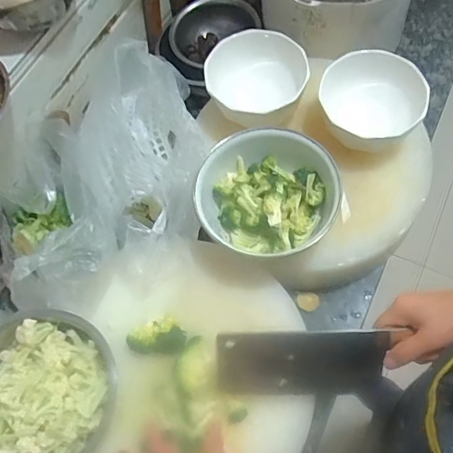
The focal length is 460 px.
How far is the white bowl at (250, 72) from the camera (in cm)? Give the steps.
Endpoints: (204, 76), (310, 76)
Real size ≈ 16.0 cm
Size in pixels = 310 − 204 = 106 px
Depth = focal length × real size / size in pixels = 460 × 16.0 / 106 = 69.4 cm
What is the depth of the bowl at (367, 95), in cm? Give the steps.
Endpoints: (318, 99), (429, 99)
Real size ≈ 16.6 cm
Size in pixels = 429 − 318 = 111 px
Depth = focal length × real size / size in pixels = 460 × 16.6 / 111 = 68.8 cm
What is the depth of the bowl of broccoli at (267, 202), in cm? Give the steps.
Endpoints: (192, 193), (343, 193)
Real size ≈ 20.5 cm
Size in pixels = 343 − 192 = 151 px
Depth = focal length × real size / size in pixels = 460 × 20.5 / 151 = 62.5 cm
